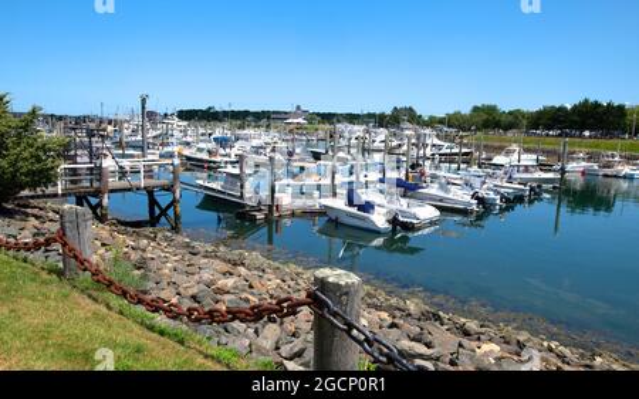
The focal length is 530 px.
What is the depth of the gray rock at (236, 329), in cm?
853.1
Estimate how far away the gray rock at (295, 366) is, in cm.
654.7
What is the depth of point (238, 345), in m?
7.109
